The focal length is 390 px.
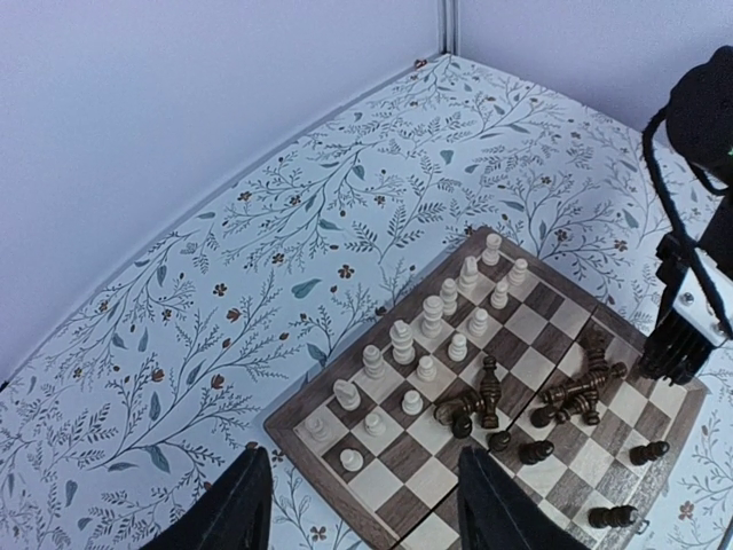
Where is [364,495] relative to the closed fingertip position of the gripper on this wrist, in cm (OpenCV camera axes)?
(0.1, 11.5, 16.2)

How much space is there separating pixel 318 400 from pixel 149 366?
202mm

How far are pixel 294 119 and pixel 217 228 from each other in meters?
0.22

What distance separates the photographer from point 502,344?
1.022 feet

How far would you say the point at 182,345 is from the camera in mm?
377

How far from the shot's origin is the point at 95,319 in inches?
16.24

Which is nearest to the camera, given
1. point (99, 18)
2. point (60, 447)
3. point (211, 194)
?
point (99, 18)

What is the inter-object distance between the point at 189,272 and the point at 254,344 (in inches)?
5.45

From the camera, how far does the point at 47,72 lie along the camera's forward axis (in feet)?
0.92

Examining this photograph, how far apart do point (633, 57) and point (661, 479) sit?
0.59 m

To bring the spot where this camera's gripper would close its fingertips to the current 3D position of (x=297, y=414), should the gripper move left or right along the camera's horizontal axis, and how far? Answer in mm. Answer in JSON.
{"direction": "left", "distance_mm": 54}

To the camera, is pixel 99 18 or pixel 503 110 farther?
pixel 503 110

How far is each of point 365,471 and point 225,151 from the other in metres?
0.45

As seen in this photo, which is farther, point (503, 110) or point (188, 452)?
point (503, 110)

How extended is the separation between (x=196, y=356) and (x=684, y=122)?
1.447 feet

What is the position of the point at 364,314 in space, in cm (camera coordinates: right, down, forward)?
(0.1, 4.3, 37.4)

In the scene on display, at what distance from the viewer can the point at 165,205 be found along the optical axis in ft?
1.60

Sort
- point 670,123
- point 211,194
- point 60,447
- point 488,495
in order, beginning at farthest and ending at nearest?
1. point 211,194
2. point 60,447
3. point 670,123
4. point 488,495

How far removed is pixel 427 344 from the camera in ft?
1.05

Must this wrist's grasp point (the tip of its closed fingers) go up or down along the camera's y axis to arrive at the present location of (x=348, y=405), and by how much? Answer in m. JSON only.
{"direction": "down", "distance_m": 0.054}

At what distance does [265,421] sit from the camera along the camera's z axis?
0.30m

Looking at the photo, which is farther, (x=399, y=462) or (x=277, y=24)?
(x=277, y=24)

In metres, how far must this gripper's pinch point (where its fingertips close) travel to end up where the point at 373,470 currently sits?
0.20

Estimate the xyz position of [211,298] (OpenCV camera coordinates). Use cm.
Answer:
(-16.7, 3.2, 40.8)

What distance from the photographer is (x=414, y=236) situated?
0.42 metres

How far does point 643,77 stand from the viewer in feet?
1.52

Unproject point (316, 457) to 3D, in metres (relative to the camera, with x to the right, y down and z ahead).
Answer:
(-0.036, 0.146, 0.277)
